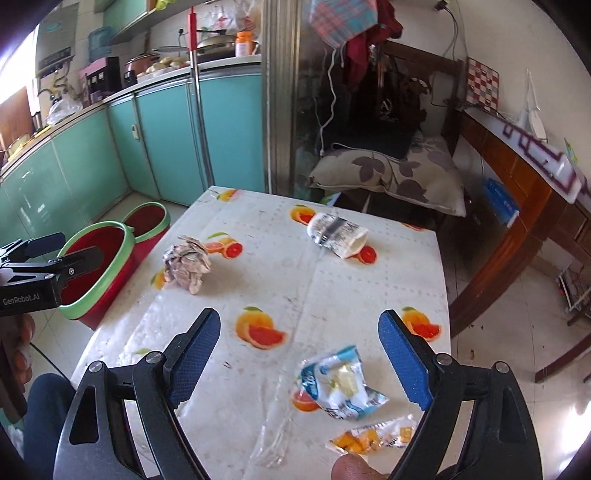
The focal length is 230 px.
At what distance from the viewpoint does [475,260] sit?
0.874 m

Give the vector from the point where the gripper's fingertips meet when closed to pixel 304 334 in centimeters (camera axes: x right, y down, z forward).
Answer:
(1.1, 7.6, 15.9)

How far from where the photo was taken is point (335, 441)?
6.71 inches

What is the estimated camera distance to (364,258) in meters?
0.382

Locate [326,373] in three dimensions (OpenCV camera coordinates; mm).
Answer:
(37, 149, 244)

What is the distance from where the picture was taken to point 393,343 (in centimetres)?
9.3

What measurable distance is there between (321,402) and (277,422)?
56mm

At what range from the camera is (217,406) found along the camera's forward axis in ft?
0.699

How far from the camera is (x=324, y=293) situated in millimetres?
333

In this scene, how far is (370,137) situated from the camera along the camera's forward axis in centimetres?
71.0

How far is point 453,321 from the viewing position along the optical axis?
1.477 feet

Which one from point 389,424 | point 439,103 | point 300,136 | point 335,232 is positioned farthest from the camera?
point 439,103

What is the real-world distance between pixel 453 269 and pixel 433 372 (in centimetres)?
117.5

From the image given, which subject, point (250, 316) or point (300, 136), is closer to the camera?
point (250, 316)

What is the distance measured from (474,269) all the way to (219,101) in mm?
1338

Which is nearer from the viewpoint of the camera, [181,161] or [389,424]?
[389,424]

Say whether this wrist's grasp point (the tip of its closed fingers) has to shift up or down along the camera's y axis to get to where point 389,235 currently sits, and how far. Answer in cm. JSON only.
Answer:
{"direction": "up", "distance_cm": 6.6}

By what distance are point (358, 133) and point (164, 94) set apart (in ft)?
2.729

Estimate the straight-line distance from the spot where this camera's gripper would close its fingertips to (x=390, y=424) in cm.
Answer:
17.8

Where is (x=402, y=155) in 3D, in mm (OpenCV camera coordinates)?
(334, -295, 617)

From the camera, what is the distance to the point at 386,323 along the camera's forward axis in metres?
0.103

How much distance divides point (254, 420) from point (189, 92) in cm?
99.7

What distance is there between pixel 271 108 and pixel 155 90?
763mm

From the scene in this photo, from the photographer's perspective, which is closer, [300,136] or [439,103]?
[300,136]

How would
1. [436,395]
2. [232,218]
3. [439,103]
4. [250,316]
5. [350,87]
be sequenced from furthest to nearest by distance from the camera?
[439,103] → [350,87] → [232,218] → [250,316] → [436,395]

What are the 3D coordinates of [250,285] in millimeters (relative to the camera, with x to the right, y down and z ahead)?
(-68, 54, 338)

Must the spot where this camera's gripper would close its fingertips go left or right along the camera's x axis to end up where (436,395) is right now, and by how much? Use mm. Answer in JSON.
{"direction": "right", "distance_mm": 43}
